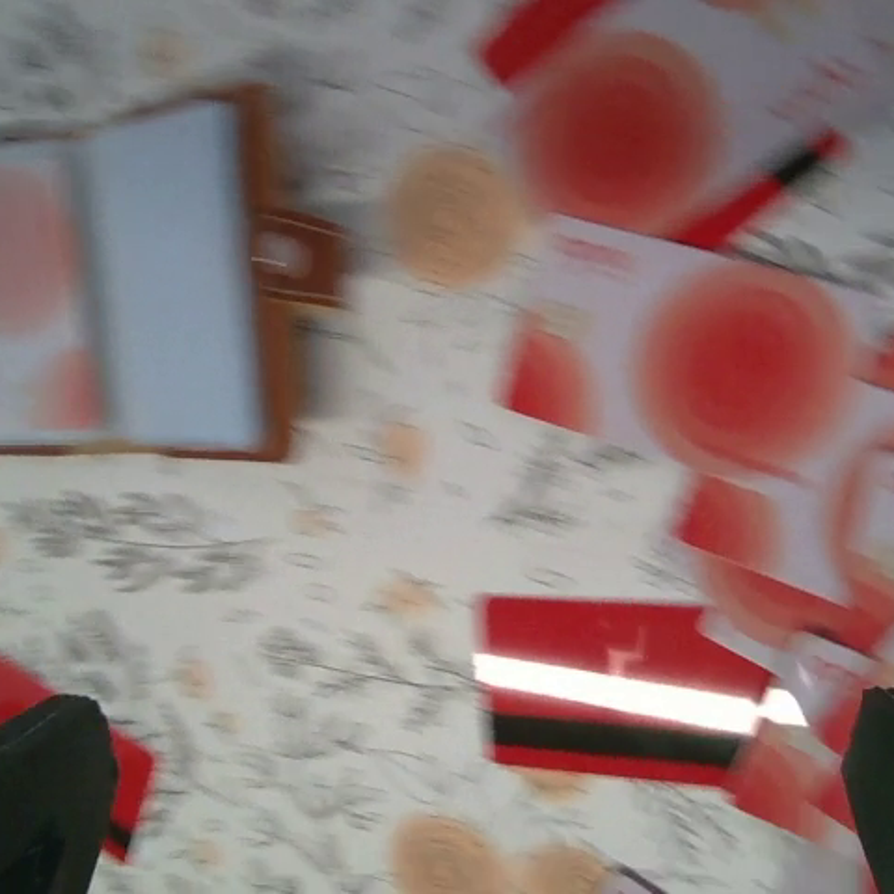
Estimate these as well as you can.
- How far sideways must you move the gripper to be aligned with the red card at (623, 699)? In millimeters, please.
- 39 millimeters to the right
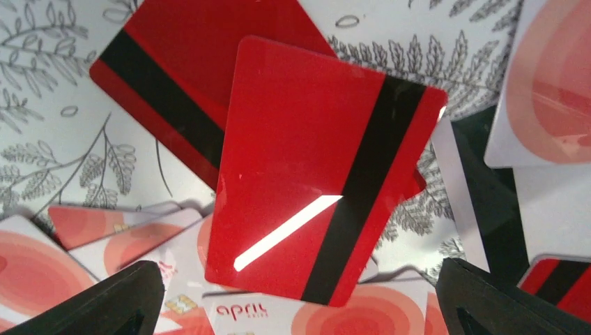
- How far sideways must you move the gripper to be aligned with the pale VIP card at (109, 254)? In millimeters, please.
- 72 millimeters to the left
